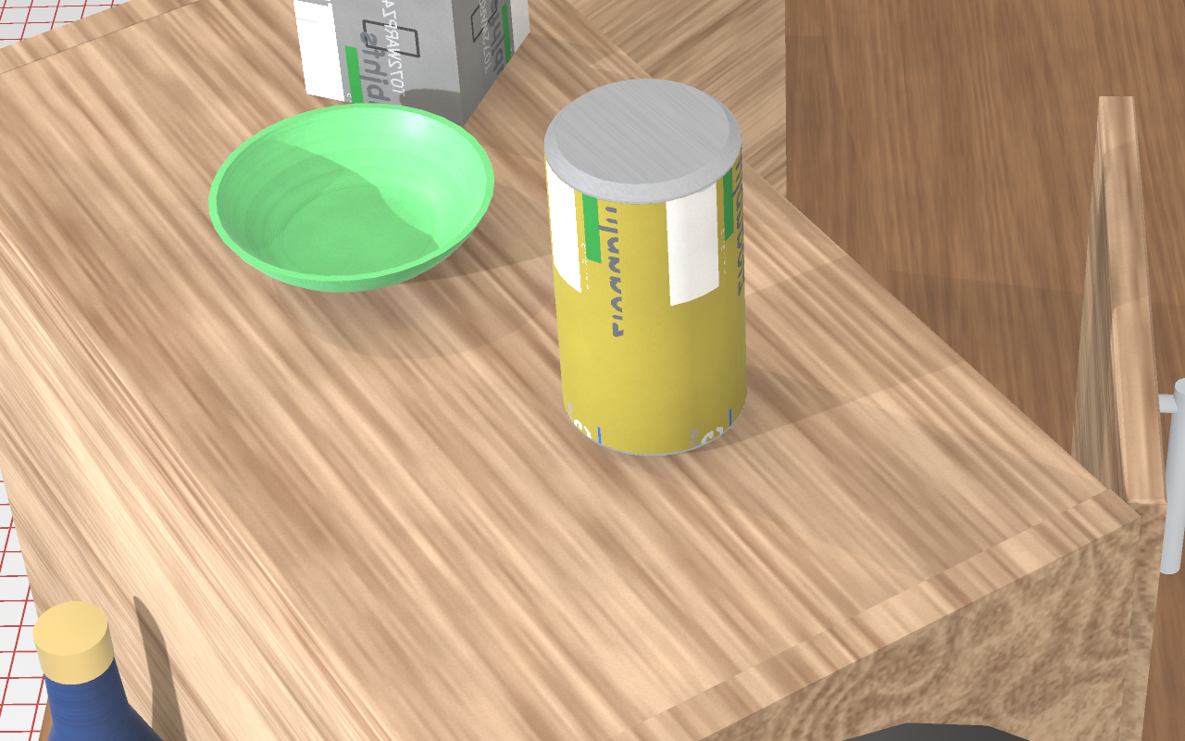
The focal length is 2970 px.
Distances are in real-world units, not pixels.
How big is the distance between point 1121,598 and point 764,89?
24.19 inches

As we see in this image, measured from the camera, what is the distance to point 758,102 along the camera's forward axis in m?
1.599

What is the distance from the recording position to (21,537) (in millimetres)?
1395

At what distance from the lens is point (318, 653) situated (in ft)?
3.274

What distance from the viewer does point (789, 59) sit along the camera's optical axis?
184.6cm

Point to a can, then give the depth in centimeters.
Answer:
(648,265), 98.4 centimeters

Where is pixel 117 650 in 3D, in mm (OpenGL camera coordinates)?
(-208, -123, -1300)

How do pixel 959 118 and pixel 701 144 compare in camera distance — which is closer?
pixel 701 144

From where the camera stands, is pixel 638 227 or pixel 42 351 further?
pixel 42 351

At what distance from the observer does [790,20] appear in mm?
1877

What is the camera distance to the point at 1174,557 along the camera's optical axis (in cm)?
131.4

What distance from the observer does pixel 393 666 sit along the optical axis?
38.53 inches

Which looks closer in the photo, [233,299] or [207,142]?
[233,299]

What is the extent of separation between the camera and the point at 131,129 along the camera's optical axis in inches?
47.54

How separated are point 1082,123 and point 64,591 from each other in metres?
0.729

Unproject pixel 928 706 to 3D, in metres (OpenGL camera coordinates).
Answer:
(0.114, -0.114, -1.008)

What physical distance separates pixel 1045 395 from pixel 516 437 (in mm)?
610

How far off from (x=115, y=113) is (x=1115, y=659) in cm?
46.3
